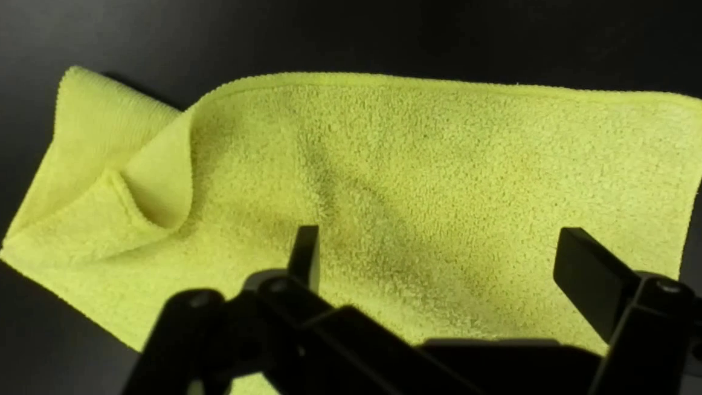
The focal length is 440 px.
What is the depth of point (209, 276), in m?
0.24
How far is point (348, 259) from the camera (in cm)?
22.1
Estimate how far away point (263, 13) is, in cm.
22.0
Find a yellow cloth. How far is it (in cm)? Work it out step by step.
Position in the image: (441, 172)
Endpoints: (21, 206), (688, 221)
Size in the image = √((688 - 21)² + (221 - 206)²) = 667 px
Actual size ≈ 34.5 cm
Distance from the camera = focal length · actual size / size in the image = 440 · 34.5 / 667 = 22.8 cm
